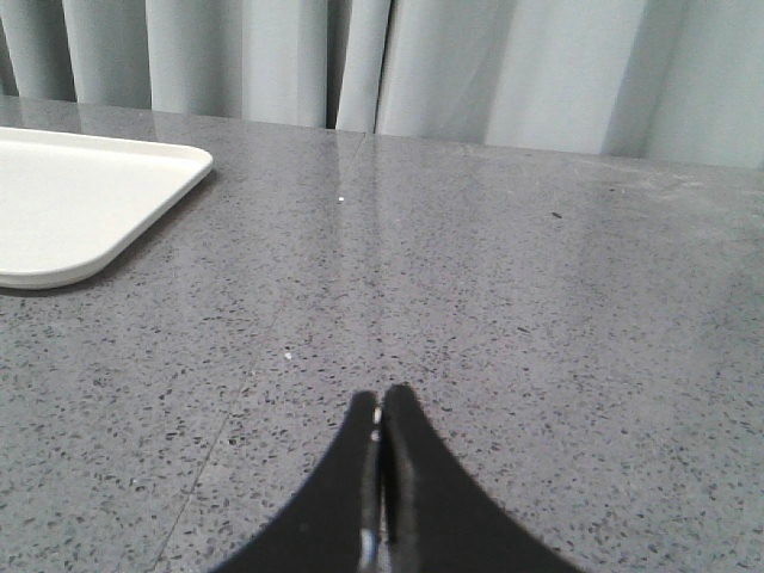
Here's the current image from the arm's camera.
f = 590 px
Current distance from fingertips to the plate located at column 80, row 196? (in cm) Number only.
35.3
